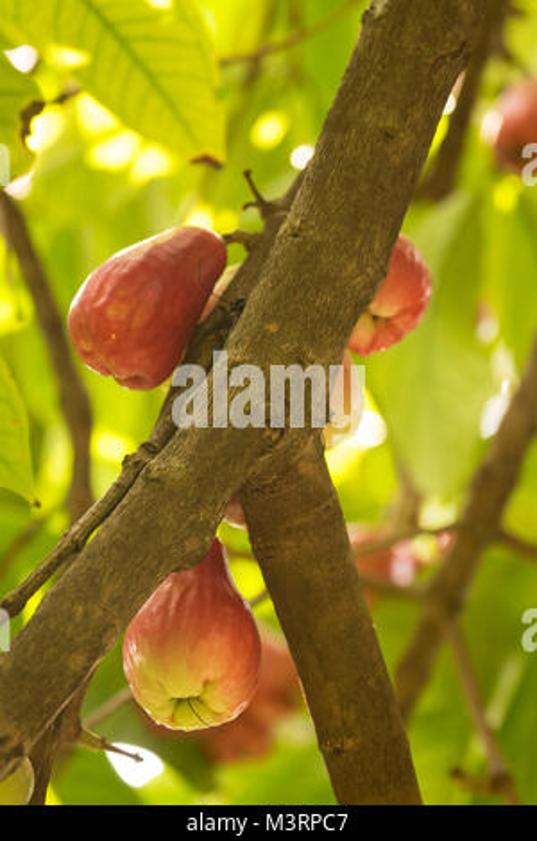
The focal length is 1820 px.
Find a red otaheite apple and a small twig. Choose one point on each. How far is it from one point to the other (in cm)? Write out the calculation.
Red otaheite apple: pixel (194, 648), depth ≈ 60.0 cm
Small twig: pixel (480, 722), depth ≈ 86.3 cm
Offset in the image plane ≈ 14.3 cm
Depth offset = 86.3 − 60.0 = 26.3 cm
Straight-line distance = √(offset in the image plane² + depth offset²) = √(14.3² + 26.3²) = 29.9 cm
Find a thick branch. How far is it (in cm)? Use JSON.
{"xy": [328, 627], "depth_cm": 60.1}
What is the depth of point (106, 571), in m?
0.513
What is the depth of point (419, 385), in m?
1.115
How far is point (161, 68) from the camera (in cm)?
75.4
